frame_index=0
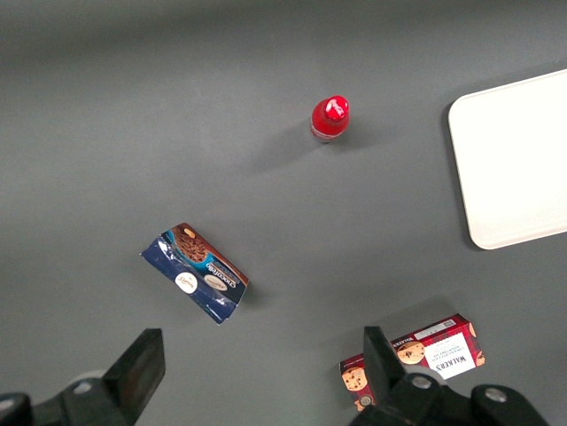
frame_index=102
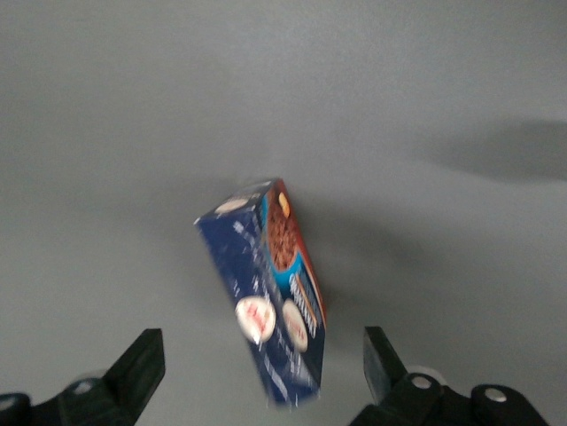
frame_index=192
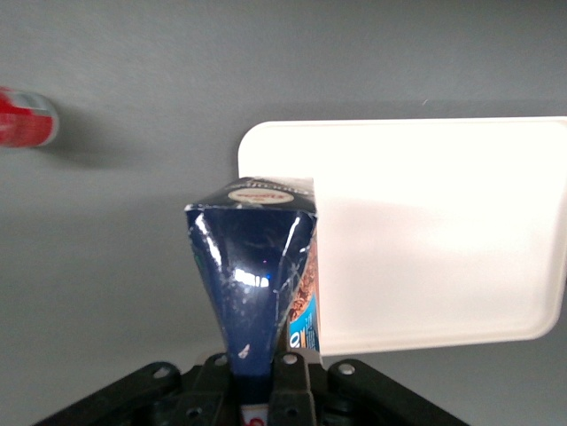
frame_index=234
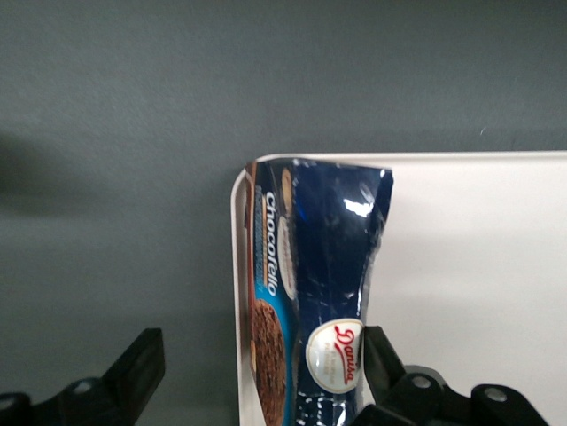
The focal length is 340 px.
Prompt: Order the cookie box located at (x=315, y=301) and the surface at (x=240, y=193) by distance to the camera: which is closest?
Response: The cookie box located at (x=315, y=301).

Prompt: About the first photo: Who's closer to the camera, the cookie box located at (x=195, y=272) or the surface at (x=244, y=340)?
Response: The cookie box located at (x=195, y=272).

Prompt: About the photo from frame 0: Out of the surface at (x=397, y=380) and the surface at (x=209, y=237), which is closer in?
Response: The surface at (x=397, y=380).

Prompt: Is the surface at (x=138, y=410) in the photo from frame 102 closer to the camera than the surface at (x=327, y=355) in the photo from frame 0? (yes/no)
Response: Yes.

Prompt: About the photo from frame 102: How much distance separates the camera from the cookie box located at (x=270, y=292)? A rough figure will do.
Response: 0.16 m.

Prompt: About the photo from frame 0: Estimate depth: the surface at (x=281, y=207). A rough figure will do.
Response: 0.57 m.

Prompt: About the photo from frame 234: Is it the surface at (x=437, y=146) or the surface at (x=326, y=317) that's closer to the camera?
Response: The surface at (x=326, y=317).

